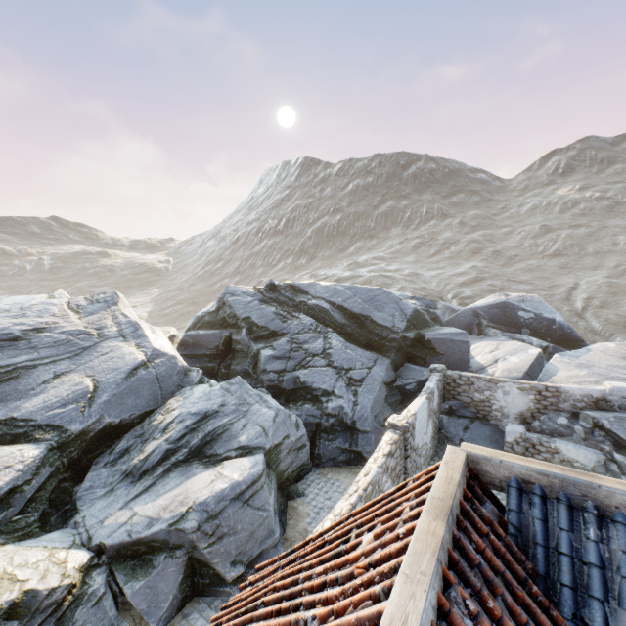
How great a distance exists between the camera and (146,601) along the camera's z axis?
7102mm

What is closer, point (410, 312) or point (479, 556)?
point (479, 556)

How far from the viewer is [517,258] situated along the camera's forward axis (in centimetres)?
5228

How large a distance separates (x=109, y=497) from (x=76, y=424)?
247 centimetres

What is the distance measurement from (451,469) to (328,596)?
1.53 m

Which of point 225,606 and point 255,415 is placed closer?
point 225,606

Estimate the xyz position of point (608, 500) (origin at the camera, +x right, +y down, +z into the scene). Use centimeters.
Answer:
(253, 160, 268)

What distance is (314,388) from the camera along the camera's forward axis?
1398 centimetres

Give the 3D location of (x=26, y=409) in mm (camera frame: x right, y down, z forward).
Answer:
(-9376, 3157, 10258)

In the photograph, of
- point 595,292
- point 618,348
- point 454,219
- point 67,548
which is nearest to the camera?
point 67,548

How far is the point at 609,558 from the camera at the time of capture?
257 cm

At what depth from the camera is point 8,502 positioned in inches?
312

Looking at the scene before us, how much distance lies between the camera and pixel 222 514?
8.23 meters

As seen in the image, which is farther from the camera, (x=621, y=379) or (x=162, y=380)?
(x=621, y=379)

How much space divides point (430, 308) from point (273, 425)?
48.6 ft

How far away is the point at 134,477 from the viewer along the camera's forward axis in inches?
378

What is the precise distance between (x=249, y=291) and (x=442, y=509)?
694 inches

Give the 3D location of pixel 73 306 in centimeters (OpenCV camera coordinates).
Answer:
(-1206, -32, 1579)

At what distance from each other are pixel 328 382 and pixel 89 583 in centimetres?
947

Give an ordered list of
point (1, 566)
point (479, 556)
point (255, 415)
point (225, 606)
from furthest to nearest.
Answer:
point (255, 415) → point (1, 566) → point (225, 606) → point (479, 556)

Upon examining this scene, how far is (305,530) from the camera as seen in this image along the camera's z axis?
9719 millimetres

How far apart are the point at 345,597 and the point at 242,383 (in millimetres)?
11209

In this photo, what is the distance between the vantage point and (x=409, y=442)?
9578 millimetres
